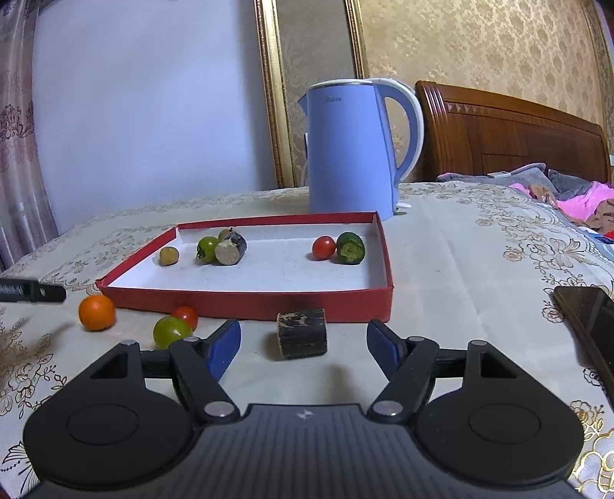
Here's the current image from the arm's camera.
Prompt: In comparison to the red cherry tomato at (322, 248), how is the wooden headboard at (478, 132) placed relative to the camera: closer or farther?
Response: farther

Prompt: Which way, up or down in the image, would the cut stub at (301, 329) have to slide to end up at the red cherry tomato at (322, 248)?
Response: up

Prompt: If the cut stub were picked up and set down at the green tomato at (169, 329), which way would it have moved across the image: left or right?
Response: left

